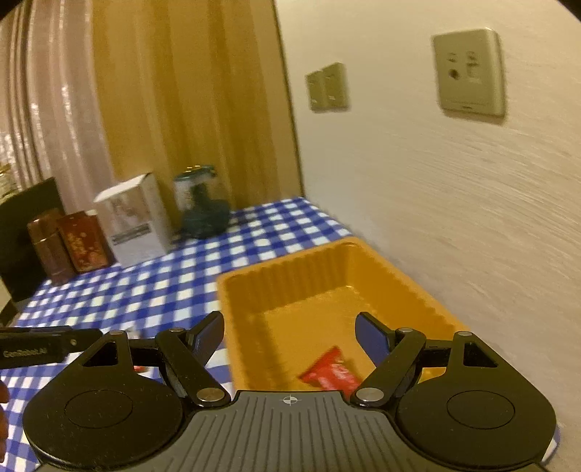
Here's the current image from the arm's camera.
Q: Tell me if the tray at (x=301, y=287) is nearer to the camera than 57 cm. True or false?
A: true
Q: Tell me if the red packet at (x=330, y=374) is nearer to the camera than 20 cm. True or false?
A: false
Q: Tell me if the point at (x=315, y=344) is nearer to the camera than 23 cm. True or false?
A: false
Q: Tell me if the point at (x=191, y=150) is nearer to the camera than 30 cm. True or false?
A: false
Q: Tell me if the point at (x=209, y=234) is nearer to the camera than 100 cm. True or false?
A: true
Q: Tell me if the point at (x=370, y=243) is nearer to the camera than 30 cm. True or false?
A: false
